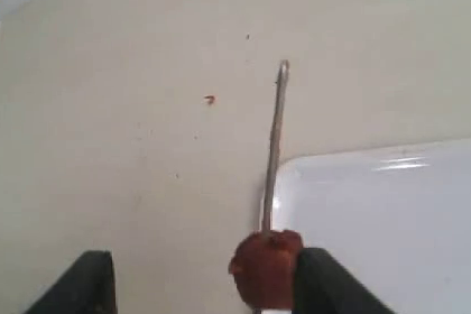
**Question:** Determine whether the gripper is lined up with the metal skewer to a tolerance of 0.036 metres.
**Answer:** nope

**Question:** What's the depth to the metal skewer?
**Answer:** 0.387 metres

